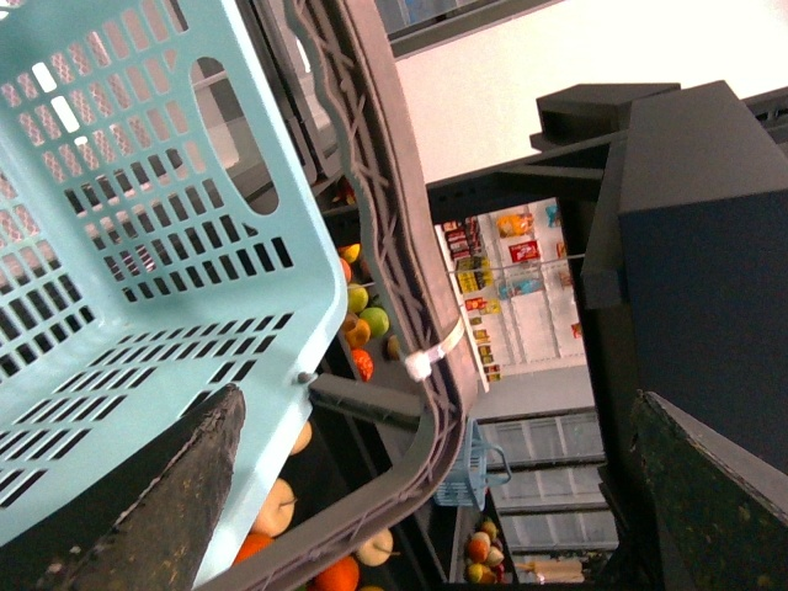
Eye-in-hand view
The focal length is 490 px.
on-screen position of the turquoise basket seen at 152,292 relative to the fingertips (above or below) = above
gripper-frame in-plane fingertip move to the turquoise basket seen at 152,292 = 20 centimetres to the left, then 12 centimetres down
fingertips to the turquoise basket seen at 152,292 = 34 centimetres
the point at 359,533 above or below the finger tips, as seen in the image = below
